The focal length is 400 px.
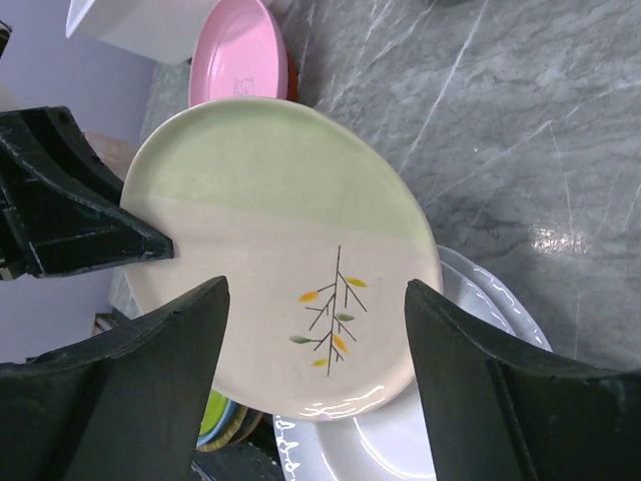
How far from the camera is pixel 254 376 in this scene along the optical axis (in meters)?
0.272

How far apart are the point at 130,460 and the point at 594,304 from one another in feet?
0.705

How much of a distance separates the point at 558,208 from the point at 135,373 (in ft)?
0.734

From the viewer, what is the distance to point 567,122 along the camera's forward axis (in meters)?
0.223

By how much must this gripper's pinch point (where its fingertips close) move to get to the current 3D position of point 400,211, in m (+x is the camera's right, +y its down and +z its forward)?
(0.041, -0.032, 0.047)

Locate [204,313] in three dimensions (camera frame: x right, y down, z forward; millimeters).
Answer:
(-38, 23, 121)

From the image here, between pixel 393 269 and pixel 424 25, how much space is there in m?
0.213

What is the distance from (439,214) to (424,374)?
17.2 cm

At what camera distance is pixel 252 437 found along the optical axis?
38.1 centimetres

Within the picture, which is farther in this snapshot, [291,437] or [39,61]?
[39,61]

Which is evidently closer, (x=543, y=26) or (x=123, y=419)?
(x=123, y=419)

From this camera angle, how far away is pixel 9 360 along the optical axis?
27.57 inches

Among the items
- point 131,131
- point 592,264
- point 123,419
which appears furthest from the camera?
point 131,131

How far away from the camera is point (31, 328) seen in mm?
717

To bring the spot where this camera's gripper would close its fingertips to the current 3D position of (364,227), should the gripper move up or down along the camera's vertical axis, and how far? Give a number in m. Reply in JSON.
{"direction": "up", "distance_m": 0.024}

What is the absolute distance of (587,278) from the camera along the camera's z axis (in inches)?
8.05

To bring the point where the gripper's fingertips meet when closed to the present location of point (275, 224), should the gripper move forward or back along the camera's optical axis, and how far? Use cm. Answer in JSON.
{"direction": "forward", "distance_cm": 8.2}

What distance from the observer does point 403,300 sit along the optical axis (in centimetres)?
21.4

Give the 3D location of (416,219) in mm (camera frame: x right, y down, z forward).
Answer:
(43, -9, 194)

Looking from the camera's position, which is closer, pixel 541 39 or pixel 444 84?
pixel 541 39

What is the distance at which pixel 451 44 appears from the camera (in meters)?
0.288

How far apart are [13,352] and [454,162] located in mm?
827

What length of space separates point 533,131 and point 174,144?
21.4 centimetres

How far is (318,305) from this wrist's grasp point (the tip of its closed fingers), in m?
0.093

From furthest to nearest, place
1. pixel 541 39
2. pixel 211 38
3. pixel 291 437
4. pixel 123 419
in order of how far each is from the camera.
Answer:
pixel 211 38 > pixel 291 437 > pixel 541 39 > pixel 123 419

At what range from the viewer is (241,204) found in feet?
0.766

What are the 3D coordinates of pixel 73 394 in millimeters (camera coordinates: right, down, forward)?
(-40, 24, 60)
